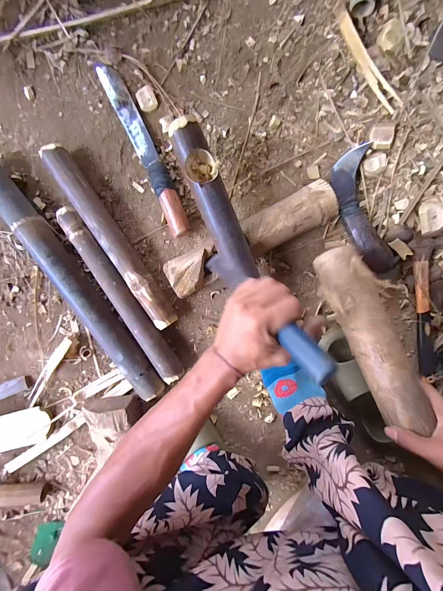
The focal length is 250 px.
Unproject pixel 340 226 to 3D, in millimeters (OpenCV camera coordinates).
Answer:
(219, -127, 469)

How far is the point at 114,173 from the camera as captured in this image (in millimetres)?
488

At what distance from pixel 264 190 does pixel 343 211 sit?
14.6 cm

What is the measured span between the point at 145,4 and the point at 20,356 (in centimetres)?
72.3

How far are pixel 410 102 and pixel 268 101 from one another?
23.4 centimetres

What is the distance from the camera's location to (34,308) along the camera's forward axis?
53.7cm

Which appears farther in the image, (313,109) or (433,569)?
(313,109)

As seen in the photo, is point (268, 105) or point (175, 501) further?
point (268, 105)

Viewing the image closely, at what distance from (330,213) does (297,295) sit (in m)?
0.156

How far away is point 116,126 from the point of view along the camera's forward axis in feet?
1.568

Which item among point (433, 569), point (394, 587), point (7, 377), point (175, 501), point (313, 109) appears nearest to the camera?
point (433, 569)

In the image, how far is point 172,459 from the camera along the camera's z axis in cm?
27.8

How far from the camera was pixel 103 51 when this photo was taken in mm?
468

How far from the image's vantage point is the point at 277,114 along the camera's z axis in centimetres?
45.4

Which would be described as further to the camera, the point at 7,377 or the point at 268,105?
the point at 7,377

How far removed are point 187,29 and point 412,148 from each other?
1.467 ft

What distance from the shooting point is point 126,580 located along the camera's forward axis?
0.725 feet

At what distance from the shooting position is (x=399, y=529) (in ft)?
0.643

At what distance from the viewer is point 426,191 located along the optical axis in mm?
442

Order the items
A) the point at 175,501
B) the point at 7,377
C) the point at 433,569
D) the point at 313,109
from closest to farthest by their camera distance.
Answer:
the point at 433,569, the point at 175,501, the point at 313,109, the point at 7,377

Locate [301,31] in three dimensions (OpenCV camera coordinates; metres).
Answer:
(0.140, -0.459, 0.444)

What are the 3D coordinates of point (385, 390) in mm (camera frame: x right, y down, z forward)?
(220, 127, 342)

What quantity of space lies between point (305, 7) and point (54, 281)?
0.656 m
